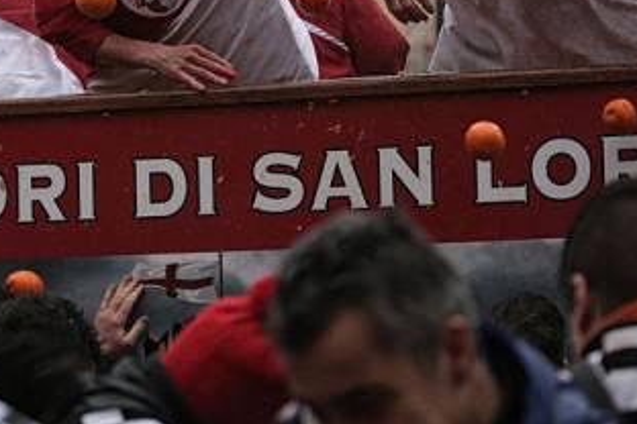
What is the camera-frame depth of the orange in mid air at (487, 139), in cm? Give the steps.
Edges: (463, 139), (506, 139)
Actual size across the view: about 11.7 cm
Size in pixels = 506 - 463 = 43 px
Focal length: about 2640 px
Distance = focal length * actual size / size in pixels = 2640 * 11.7 / 43 = 718.3 cm
